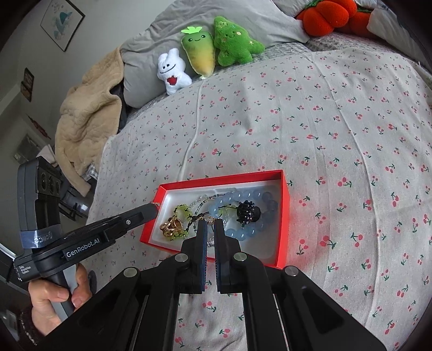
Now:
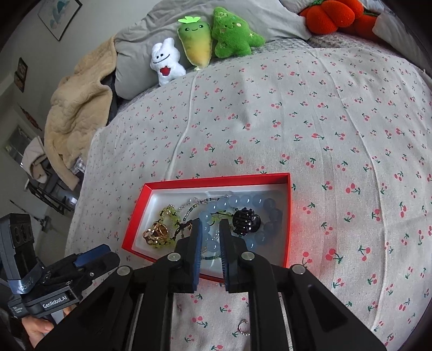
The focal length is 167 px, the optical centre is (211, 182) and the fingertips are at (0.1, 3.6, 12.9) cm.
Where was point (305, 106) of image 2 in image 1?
[302, 109]
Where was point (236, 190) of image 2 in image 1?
[239, 186]
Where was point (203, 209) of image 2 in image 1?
[211, 203]
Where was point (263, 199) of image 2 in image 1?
[262, 193]
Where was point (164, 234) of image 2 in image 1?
[179, 227]
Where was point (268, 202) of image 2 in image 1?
[266, 195]
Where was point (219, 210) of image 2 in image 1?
[225, 204]
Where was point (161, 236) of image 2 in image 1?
[175, 228]
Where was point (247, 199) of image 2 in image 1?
[248, 193]
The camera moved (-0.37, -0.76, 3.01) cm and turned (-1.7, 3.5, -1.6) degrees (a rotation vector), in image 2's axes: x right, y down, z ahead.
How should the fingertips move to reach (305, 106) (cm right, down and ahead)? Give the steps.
Same point in image 1: (302, 109)
Lens distortion: too large to triangulate
Estimated depth ≈ 21.6 cm
Right of the camera ≈ 15.2 cm
Down from the camera ≈ -12.4 cm
Offset = (right, down, depth) - fingertips = (15.2, -12.4, 21.6) - (0.1, 3.6, 12.9) = (15.1, -16.0, 8.7) cm
Is that point where the fingertips would close? no
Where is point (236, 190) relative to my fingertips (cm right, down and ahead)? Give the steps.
Same point in image 1: (239, 186)
Lens distortion: small
Corrected for the turn = (239, 186) rotated by (1.7, -3.5, 1.6) degrees = (229, 182)
Parallax in y = 182 - 190 = -8 px, too small to triangulate
Estimated depth ≈ 16.0 cm
Right of the camera = (x - centre x) * depth / focal length = (236 - 211) * 16.0 / 167 = 2.4 cm
Down from the camera = (y - centre y) * depth / focal length = (190 - 182) * 16.0 / 167 = 0.8 cm
Offset = (right, down, depth) - fingertips = (2.4, 0.8, 16.0) - (0.1, 3.6, 12.9) = (2.3, -2.8, 3.1) cm
Is that point where the fingertips would close? no
